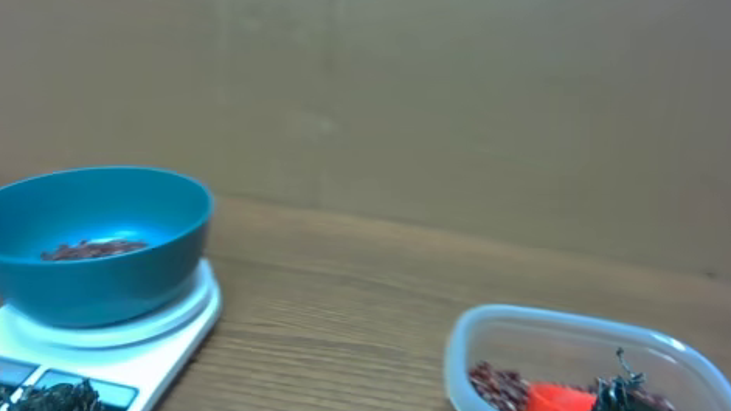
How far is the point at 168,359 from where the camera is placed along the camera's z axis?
0.336 m

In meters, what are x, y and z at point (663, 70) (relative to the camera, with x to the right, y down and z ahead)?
(0.304, -0.137, 0.529)

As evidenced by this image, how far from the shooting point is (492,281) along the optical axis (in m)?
0.525

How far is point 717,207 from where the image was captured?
562 millimetres

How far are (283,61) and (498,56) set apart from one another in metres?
0.247

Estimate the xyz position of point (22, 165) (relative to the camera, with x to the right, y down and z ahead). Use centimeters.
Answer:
(-49.5, -5.8, 70.7)

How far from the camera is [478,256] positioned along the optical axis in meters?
0.573

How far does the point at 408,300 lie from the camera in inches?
18.67

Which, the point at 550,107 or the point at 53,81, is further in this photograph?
the point at 53,81

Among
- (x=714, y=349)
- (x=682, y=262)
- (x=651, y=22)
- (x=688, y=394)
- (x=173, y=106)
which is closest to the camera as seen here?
(x=688, y=394)

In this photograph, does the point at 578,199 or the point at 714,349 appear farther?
the point at 578,199

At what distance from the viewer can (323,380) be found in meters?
0.362

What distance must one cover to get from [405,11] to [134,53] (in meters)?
0.348

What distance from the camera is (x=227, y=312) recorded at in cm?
42.7

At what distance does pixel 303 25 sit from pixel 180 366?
406 millimetres

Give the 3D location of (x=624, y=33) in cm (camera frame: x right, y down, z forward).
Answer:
(26.2, -17.4, 52.5)

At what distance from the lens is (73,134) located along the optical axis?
697mm

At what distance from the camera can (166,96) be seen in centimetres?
65.0

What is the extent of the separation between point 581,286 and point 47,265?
0.484 m

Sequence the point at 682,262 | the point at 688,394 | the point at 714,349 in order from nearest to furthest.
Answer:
1. the point at 688,394
2. the point at 714,349
3. the point at 682,262

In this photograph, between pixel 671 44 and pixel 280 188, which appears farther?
pixel 280 188

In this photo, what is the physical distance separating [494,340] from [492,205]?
0.964 feet

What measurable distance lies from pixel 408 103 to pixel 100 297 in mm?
398
